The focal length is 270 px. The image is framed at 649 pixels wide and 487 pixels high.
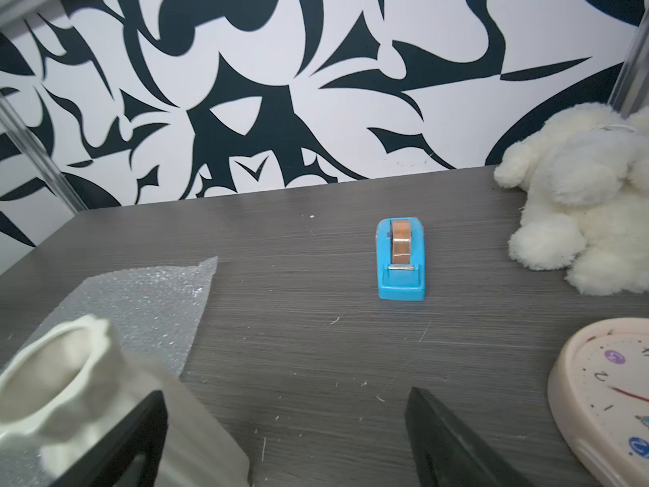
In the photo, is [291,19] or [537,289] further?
[291,19]

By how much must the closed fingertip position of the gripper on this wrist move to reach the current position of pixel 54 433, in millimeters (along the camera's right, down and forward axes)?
(-101, 22, 6)

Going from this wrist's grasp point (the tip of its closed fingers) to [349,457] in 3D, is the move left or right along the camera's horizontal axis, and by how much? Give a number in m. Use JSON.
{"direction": "right", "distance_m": 0.029}

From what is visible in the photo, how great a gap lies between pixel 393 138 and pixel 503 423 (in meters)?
0.443

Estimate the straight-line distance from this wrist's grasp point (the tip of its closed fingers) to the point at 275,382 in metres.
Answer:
0.203

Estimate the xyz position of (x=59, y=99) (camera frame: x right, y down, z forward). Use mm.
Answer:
(-638, -323, 589)

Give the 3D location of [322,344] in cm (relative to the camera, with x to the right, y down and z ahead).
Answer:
(-0.4, 10.3, 29.9)

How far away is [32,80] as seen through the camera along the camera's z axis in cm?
57.1

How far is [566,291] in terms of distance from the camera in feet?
0.993

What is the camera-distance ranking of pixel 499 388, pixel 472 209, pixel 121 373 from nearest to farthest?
1. pixel 121 373
2. pixel 499 388
3. pixel 472 209

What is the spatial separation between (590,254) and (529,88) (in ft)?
1.007

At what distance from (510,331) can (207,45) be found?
0.612m

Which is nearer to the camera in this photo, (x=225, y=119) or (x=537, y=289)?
(x=537, y=289)

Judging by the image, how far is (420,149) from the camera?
1.776 ft

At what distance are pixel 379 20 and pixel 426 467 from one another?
0.529 meters

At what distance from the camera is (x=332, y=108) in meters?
0.521

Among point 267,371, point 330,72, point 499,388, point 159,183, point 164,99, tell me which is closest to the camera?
point 499,388

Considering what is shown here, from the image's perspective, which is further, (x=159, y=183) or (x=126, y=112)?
(x=159, y=183)

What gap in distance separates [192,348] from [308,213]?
0.933 feet

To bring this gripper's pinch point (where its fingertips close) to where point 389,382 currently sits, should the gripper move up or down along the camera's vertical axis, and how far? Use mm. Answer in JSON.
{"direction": "down", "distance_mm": 69}

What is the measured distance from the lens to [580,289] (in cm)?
29.6

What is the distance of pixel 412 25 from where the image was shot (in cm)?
44.0

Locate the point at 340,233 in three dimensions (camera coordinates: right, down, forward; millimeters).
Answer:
(22, -15, 440)

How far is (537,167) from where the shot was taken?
368 millimetres

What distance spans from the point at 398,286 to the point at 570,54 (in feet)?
1.378

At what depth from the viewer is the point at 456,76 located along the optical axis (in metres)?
0.471

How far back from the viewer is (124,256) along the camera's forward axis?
0.519m
